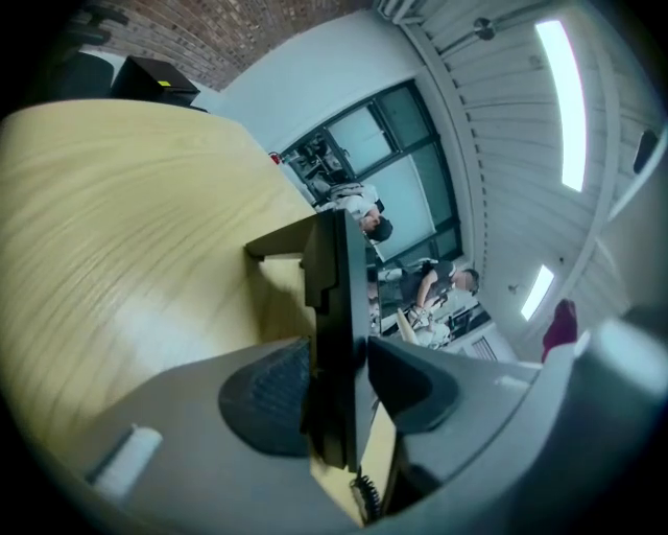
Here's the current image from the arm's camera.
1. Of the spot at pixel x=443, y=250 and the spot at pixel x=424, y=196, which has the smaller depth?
the spot at pixel x=424, y=196
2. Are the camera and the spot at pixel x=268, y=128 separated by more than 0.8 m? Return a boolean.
true
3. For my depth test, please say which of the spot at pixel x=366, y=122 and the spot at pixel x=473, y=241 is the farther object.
the spot at pixel x=473, y=241
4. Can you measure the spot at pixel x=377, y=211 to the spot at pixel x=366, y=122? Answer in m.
~1.47 m
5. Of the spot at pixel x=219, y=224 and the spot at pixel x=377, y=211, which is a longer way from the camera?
the spot at pixel x=377, y=211
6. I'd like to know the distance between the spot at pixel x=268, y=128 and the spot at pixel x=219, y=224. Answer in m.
~2.01 m
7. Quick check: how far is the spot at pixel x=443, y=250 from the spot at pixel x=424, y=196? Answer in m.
~1.34 m
